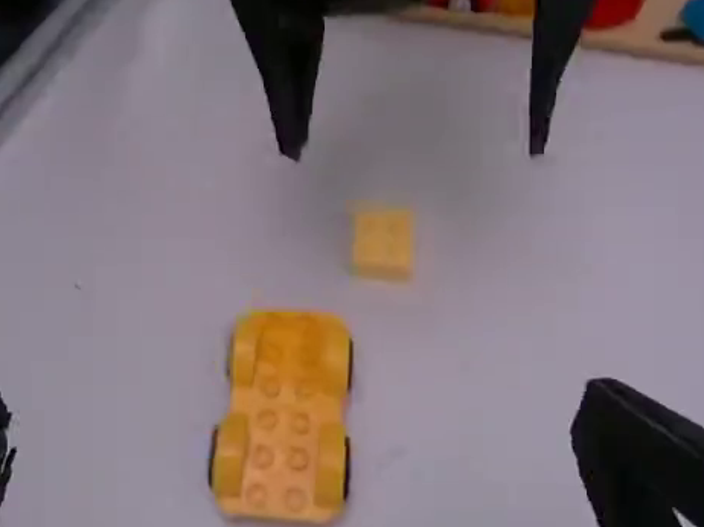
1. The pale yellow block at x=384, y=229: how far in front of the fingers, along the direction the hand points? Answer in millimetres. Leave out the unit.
224
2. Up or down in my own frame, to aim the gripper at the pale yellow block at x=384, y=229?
down
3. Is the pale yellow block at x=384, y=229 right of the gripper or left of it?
right
